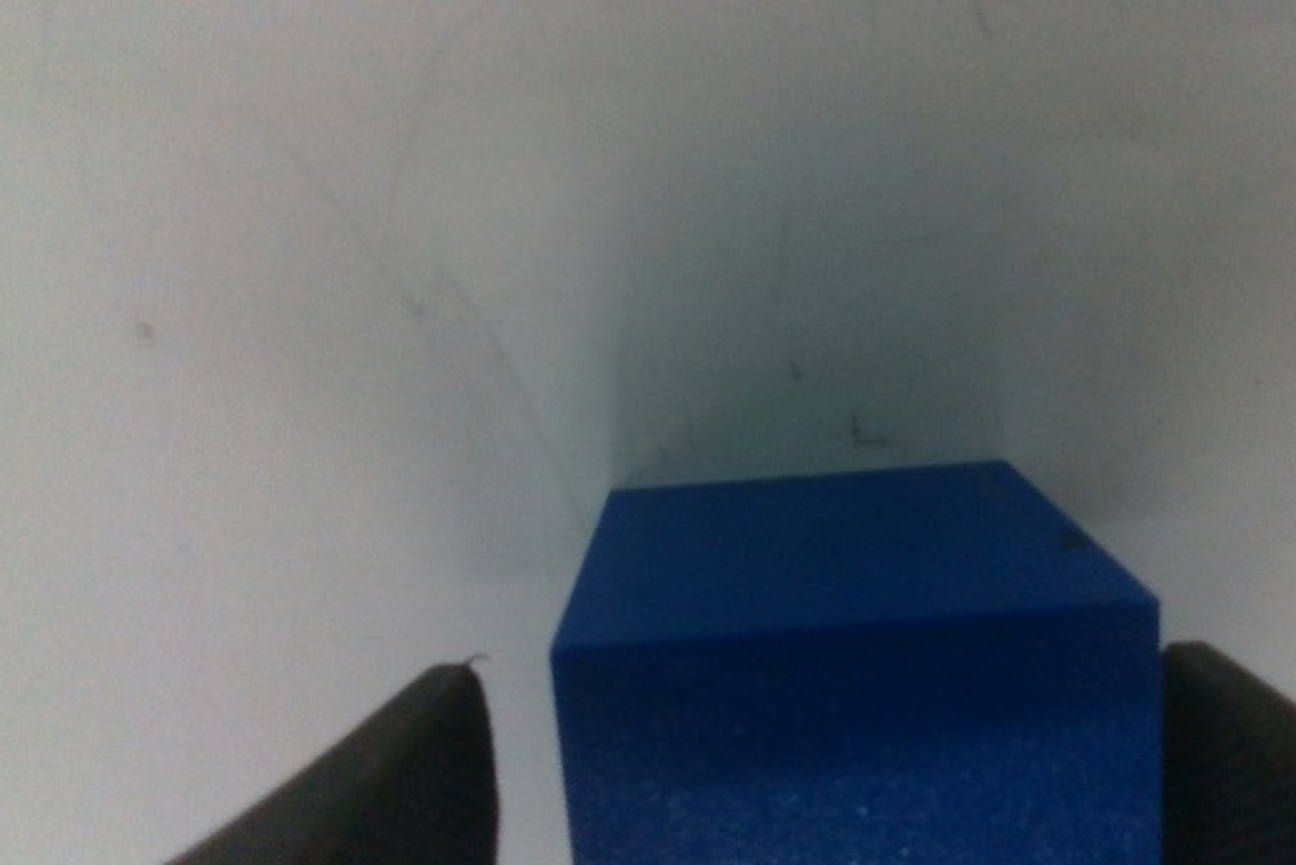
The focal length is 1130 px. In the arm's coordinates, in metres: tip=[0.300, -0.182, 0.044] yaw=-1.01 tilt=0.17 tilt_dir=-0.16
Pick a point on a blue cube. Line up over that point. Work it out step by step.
Blue cube: pixel (861, 669)
Going straight down, the gripper lands at: (821, 743)
Offset right in the picture ≈ 0.000 m
Offset up in the picture ≈ 0.017 m
Picture right, in the arm's axes = (cos(yaw), sin(yaw)) = (cos(-1.01), sin(-1.01)) = (0.532, -0.847)
Picture up, in the arm's axes = (-sin(yaw), cos(yaw)) = (0.847, 0.532)
Move = offset right * picture right + offset up * picture up = 0.000 * (0.532, -0.847) + 0.017 * (0.847, 0.532) = (0.014, 0.009) m
Goal = tip + move = (0.300, -0.182) + (0.014, 0.009) = (0.314, -0.173) m
Length of the move = sqrt(0.014^2 + 0.009^2) = 0.017 m
Already lined up (within 0.02 m)? 0.017 < 0.02, so yes
